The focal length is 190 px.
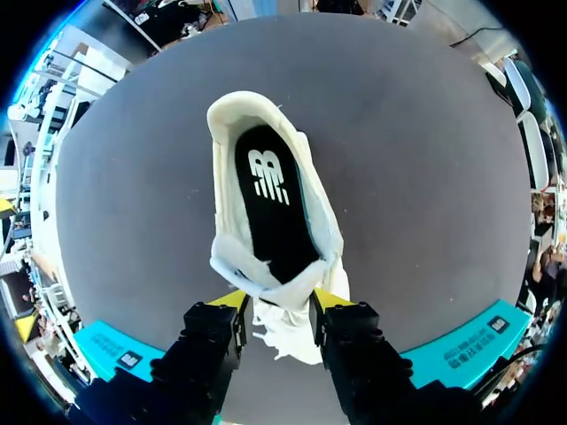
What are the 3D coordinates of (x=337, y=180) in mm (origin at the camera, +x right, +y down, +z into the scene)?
(65, -43, 210)

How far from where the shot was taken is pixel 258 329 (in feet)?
0.76

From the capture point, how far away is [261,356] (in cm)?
23.6

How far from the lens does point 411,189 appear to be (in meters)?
0.20

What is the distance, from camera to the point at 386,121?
19.8cm

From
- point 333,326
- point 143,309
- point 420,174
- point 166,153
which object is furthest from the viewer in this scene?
point 143,309

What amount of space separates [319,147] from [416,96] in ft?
0.64

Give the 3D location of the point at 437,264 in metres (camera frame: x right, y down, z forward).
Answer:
(0.230, 0.070, 0.201)

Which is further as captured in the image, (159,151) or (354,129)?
(159,151)

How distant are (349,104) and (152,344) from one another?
570 millimetres

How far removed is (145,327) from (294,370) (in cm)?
30.7

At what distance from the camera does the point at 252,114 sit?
10.8cm

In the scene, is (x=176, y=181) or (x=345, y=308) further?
(x=176, y=181)

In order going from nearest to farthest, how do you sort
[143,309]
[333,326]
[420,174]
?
[333,326], [420,174], [143,309]

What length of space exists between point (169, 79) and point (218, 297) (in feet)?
1.24

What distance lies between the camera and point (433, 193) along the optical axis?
19.6cm

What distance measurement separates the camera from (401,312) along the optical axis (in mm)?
210

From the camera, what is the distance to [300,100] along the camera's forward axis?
0.21 metres

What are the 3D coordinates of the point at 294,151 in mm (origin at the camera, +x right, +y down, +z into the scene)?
(8, -43, 120)

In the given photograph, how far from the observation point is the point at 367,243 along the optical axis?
21.1cm

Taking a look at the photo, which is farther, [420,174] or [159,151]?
[159,151]

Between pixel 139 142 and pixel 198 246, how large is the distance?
21.4 centimetres

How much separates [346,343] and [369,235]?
17.2 centimetres
